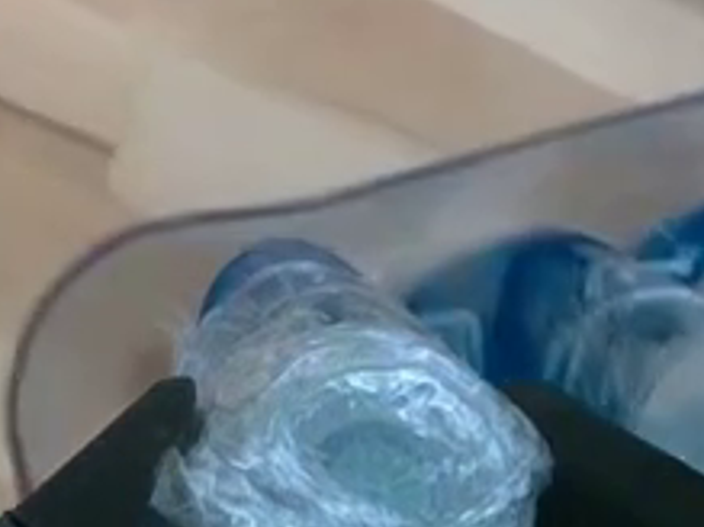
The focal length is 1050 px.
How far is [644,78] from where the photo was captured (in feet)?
0.966

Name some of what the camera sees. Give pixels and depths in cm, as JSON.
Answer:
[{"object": "blue bottle", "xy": [339, 457], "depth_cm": 8.6}]

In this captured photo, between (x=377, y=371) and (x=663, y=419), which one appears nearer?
(x=377, y=371)

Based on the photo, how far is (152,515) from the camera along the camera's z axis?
75 mm

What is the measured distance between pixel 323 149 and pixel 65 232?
0.071m

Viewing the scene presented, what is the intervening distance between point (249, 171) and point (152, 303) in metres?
0.045

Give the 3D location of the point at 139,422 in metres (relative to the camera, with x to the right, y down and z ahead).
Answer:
(-0.019, 0.014, 0.091)

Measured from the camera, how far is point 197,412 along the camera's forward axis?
9.4 cm

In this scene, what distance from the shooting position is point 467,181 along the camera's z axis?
25.7cm

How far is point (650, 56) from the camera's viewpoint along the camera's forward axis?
29.5 centimetres

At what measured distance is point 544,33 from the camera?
291 mm

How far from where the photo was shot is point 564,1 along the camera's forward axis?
293 mm

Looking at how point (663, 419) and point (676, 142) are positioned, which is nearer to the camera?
point (663, 419)

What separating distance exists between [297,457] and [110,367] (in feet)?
0.596

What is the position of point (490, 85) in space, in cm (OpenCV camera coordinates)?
(3.7, -4.8, 28.8)

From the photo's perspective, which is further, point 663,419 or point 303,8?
point 303,8

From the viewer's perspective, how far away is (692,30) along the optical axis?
0.975 feet
